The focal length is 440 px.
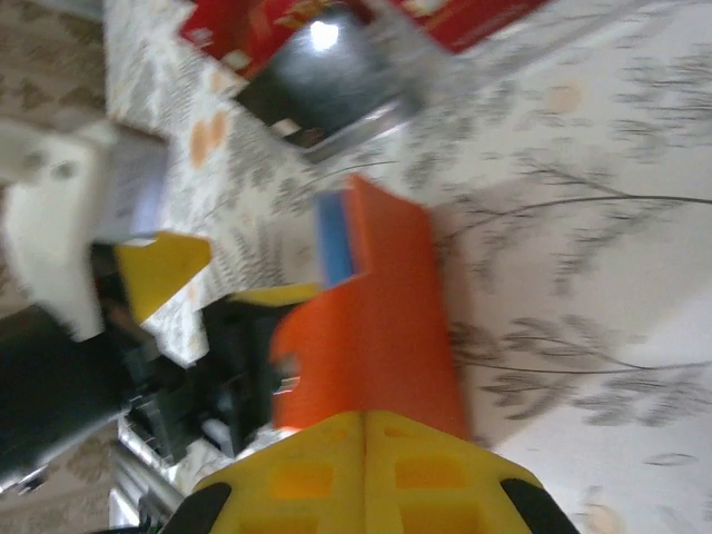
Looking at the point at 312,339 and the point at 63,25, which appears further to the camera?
the point at 63,25

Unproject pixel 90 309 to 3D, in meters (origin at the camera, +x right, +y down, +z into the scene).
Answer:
(-0.097, 0.016, 0.155)

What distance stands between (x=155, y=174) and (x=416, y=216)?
0.10 meters

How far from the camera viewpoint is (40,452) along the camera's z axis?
0.486ft

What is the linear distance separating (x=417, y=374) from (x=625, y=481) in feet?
0.22

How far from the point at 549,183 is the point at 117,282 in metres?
0.17

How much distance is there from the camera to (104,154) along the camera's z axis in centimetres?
13.8

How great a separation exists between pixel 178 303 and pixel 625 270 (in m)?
0.39

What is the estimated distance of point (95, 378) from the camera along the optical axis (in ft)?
0.52

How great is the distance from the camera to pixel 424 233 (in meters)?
0.17

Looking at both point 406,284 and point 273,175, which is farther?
point 273,175

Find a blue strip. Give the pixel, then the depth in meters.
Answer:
(332,238), 0.147 meters

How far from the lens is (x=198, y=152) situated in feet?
1.24

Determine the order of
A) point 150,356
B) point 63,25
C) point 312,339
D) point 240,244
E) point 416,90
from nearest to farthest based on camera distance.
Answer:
point 312,339, point 150,356, point 416,90, point 240,244, point 63,25

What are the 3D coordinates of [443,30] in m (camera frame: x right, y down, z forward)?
(0.030, -0.085, 0.155)

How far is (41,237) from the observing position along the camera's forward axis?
146 millimetres

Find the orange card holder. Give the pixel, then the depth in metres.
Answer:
[373, 323], 0.133 metres

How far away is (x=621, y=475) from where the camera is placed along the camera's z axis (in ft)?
0.42

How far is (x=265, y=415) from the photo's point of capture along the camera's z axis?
7.18 inches
